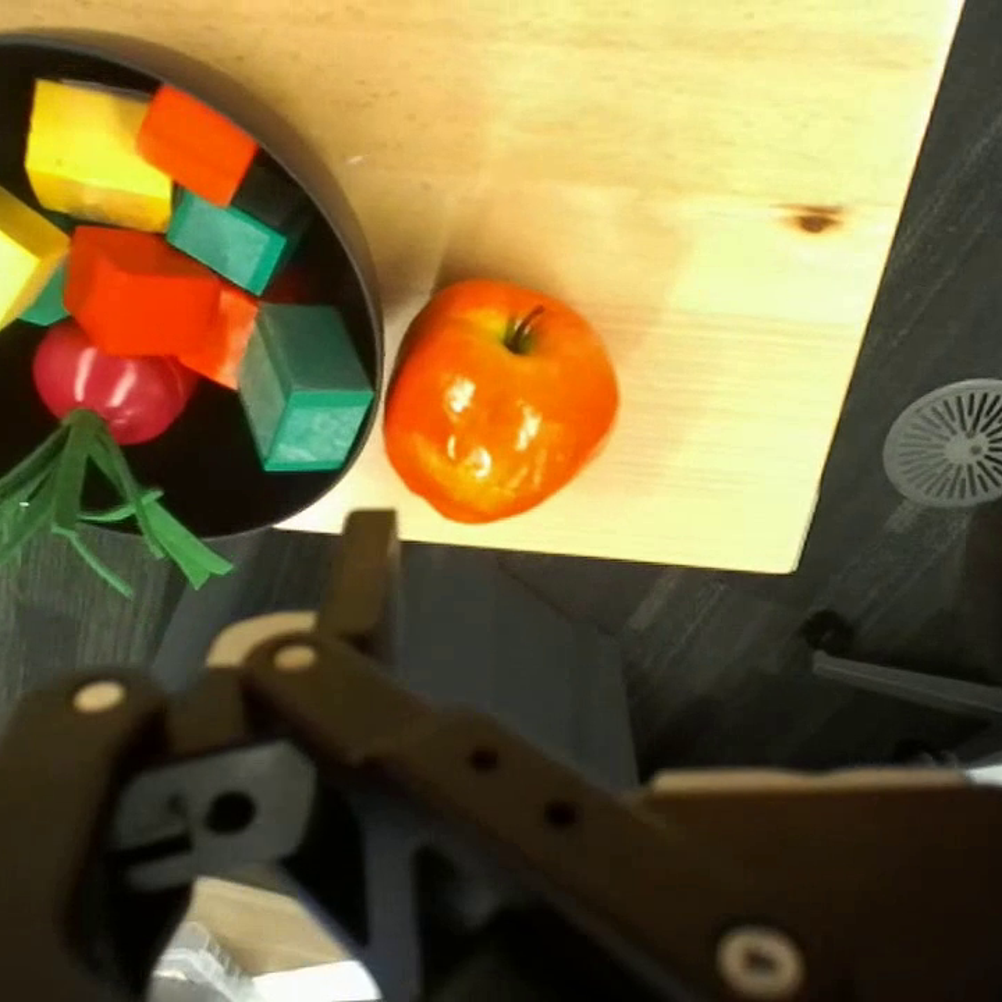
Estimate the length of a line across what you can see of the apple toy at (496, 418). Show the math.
Physical span ≈ 8.8 cm
Opposite edges: (462, 522), (539, 293)
Span in the image = √((539 - 462)² + (522 - 293)²) = 242 px
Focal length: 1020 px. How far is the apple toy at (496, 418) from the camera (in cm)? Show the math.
Distance from the camera = focal length · physical span / span in the image = 1020 · 8.8 / 242 = 37.1 cm
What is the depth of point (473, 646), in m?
1.54
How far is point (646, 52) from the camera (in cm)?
33.3
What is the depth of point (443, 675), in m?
1.45
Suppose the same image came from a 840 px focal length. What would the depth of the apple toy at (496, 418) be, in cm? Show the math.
Distance from the camera = focal length · physical span / span in the image = 840 · 8.8 / 242 = 30.5 cm
